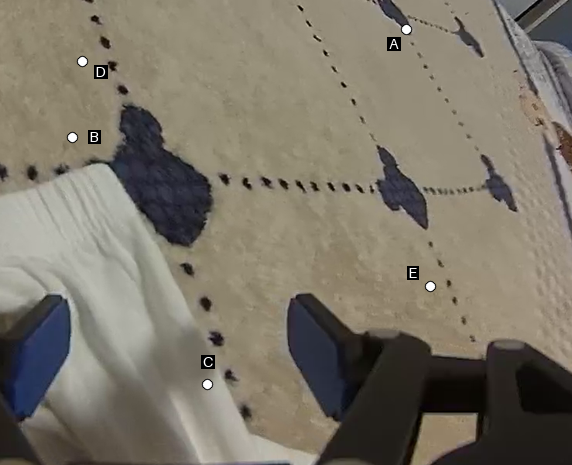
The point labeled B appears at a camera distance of 21.7 centimetres.
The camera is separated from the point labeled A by 58.6 centimetres.
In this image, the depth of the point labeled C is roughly 18.5 centimetres.
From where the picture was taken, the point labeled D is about 23.9 centimetres away.
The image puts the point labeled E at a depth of 36.2 centimetres.
